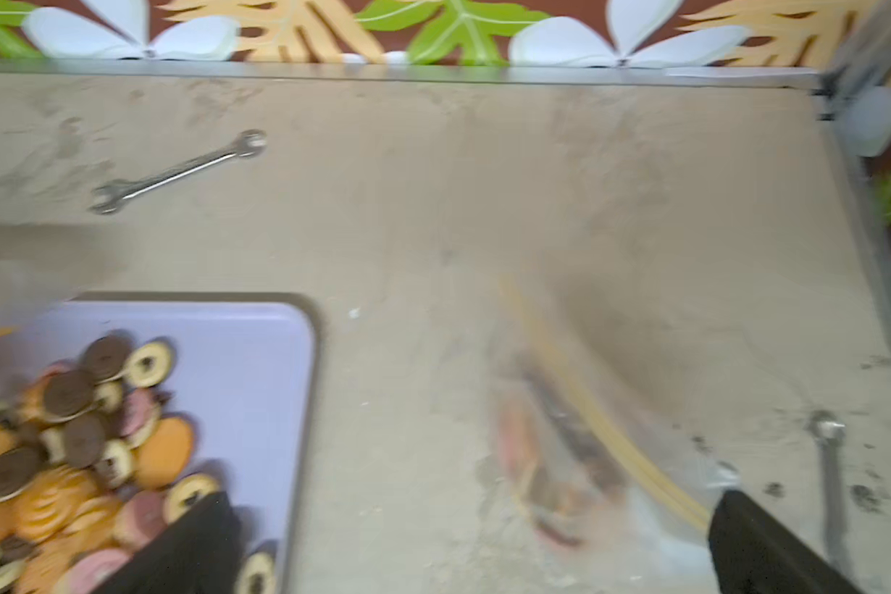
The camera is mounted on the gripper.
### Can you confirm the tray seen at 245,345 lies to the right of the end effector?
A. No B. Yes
A

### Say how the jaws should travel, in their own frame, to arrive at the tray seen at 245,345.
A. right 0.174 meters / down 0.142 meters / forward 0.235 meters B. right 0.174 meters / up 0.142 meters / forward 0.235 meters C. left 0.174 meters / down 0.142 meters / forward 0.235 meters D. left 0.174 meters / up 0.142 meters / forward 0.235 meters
C

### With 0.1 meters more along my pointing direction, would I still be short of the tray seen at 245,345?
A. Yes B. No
A

